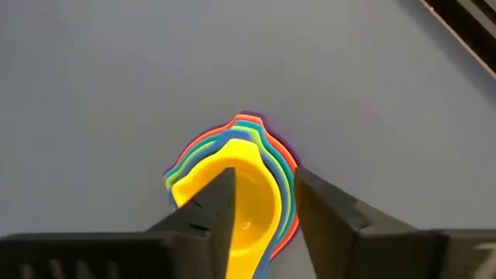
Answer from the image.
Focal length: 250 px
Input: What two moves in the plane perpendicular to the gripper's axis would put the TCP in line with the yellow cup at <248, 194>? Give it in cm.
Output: 0.9 centimeters left, then 2.8 centimeters down
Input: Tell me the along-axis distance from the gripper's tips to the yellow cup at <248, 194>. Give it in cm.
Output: 3.5 centimeters
